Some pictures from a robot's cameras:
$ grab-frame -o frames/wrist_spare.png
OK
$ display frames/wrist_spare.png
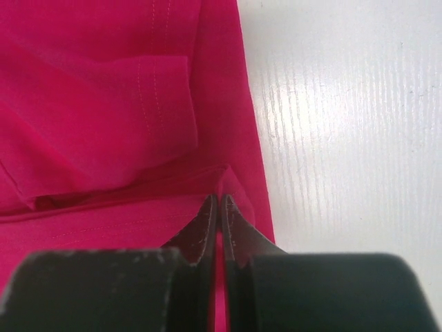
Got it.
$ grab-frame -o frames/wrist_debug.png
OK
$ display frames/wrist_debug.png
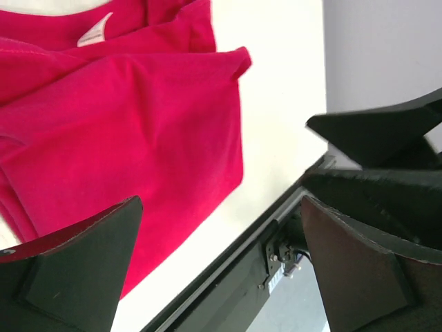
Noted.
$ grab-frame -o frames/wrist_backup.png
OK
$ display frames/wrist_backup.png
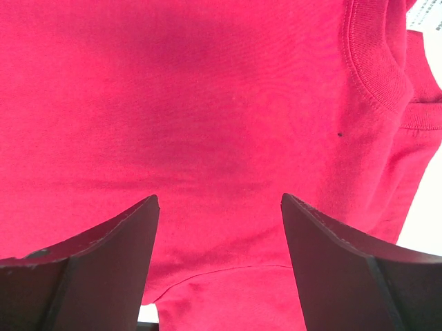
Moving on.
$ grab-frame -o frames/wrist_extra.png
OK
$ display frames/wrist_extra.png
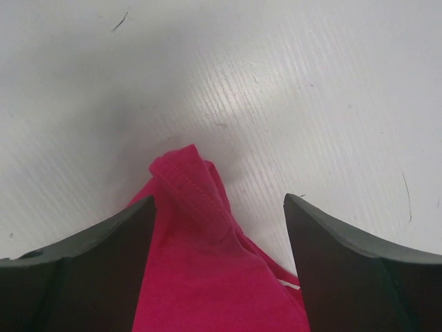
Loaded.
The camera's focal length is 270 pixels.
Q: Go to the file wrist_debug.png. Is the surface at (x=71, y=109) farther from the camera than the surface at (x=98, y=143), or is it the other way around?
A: surface at (x=98, y=143)
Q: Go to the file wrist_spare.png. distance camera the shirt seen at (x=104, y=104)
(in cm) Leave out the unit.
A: 15
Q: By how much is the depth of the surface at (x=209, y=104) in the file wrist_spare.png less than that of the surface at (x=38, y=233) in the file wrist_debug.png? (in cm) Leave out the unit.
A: 4
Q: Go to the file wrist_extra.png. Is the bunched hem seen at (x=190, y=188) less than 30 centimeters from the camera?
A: yes
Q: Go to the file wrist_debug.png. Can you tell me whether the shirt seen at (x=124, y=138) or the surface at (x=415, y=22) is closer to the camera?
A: shirt seen at (x=124, y=138)
